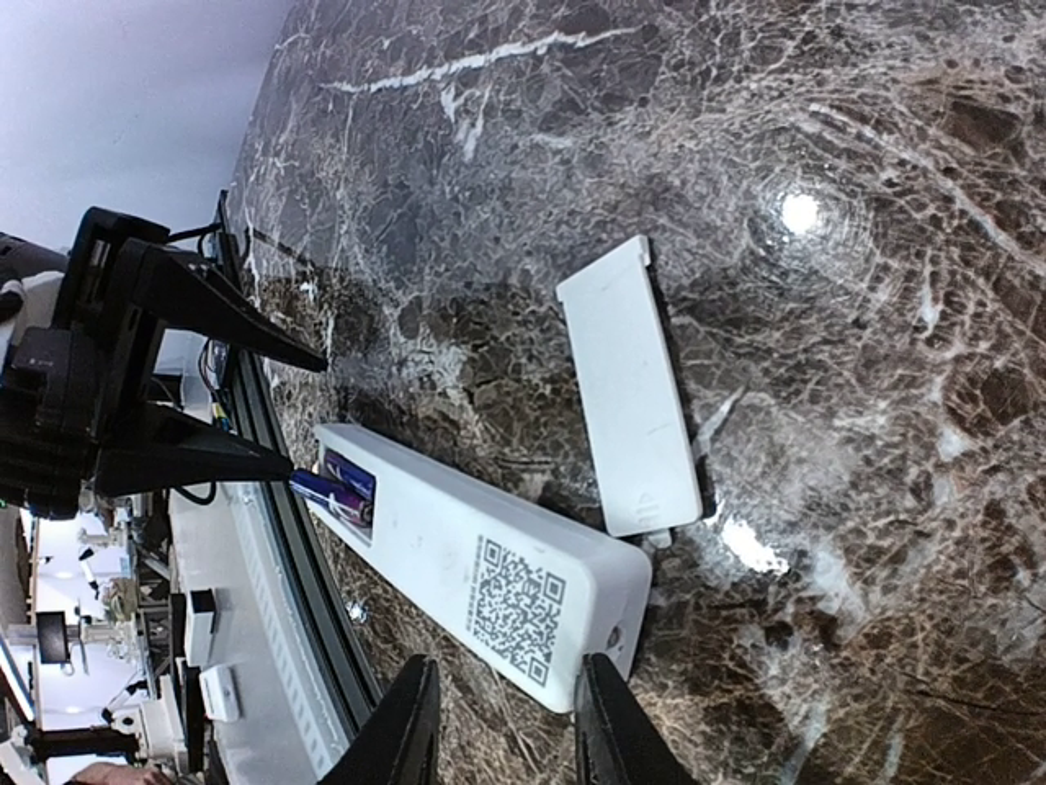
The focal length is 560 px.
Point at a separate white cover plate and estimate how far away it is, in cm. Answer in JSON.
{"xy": [630, 383], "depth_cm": 11.5}
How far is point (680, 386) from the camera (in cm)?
11.0
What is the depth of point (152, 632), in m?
2.50
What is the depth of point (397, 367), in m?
0.20
